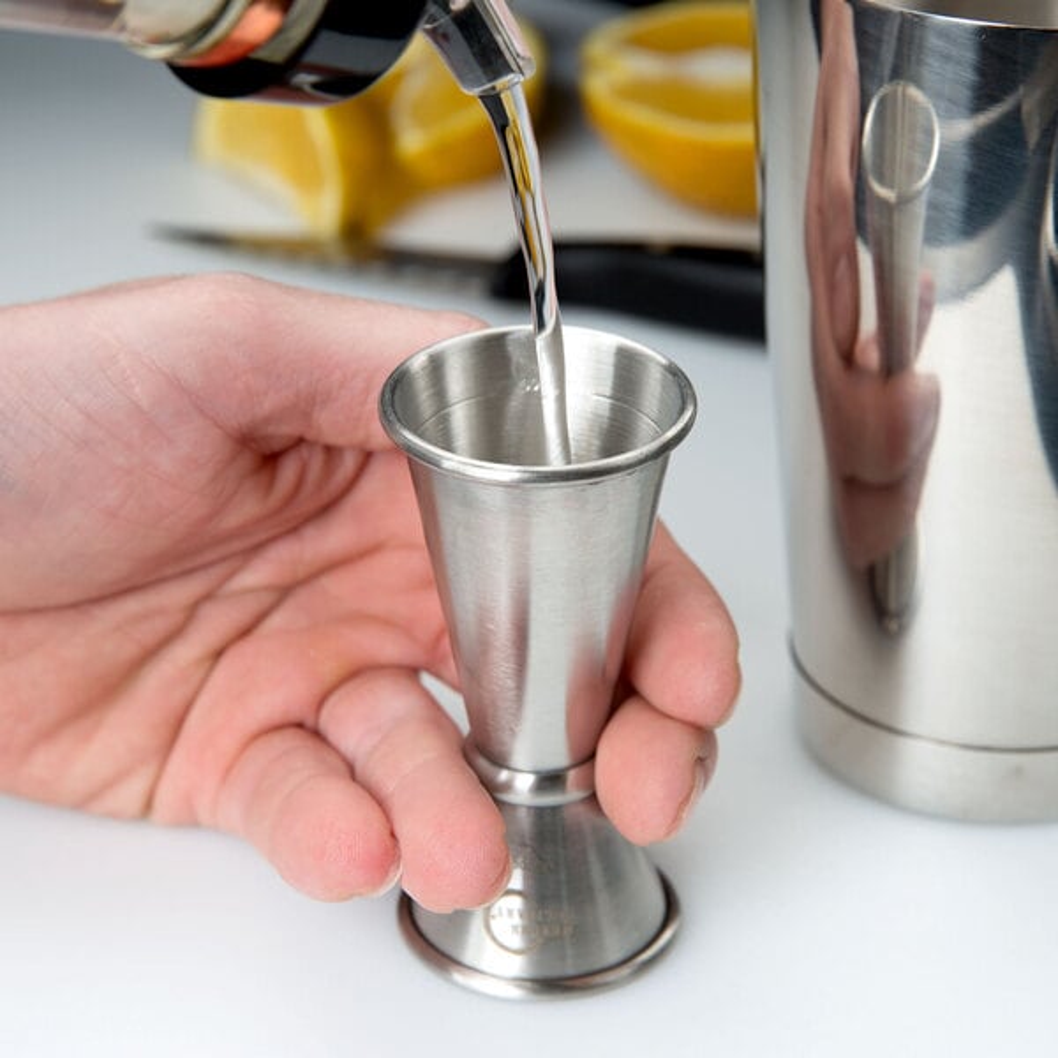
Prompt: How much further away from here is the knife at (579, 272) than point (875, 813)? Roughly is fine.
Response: approx. 6 in

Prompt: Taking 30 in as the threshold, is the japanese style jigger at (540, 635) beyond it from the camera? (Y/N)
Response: N

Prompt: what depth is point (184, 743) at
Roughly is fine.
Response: approx. 19 in

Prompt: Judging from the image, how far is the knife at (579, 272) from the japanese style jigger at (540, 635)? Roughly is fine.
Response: approx. 8 in

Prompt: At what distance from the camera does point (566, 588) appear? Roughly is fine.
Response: approx. 16 in

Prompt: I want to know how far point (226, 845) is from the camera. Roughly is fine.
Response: approx. 18 in

